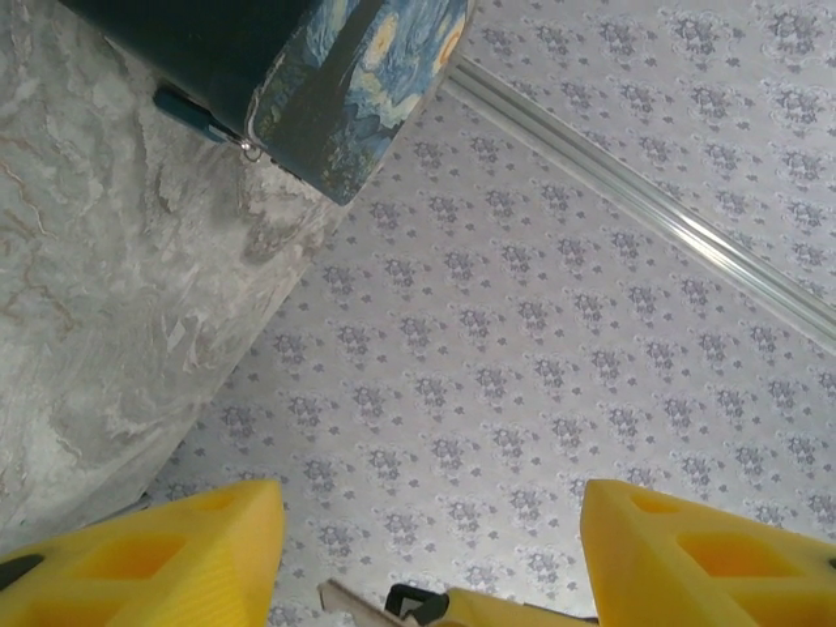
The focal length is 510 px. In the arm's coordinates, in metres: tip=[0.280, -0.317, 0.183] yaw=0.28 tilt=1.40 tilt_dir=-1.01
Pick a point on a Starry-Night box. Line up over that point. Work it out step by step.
Starry-Night box: at (355, 76)
Going straight down, the gripper lands: left of the image
Gap right in the image: about 0.080 m
Gap up in the image: about -0.119 m
Image right, in the arm's axes = (cos(yaw), sin(yaw)) = (cos(0.28), sin(0.28)) = (0.961, 0.276)
Image up, in the arm's axes = (-sin(yaw), cos(yaw)) = (-0.276, 0.961)
Move = gap right * image right + gap up * image up = 0.080 * (0.961, 0.276) + (-0.119) * (-0.276, 0.961) = (0.110, -0.092) m
Goal = tip + move = (0.280, -0.317) + (0.110, -0.092) = (0.390, -0.409) m
Distance to move = sqrt(0.110^2 + (-0.092)^2) = 0.143 m
Lined up to begin with (within 0.02 m)? 0.143 >= 0.02, so no
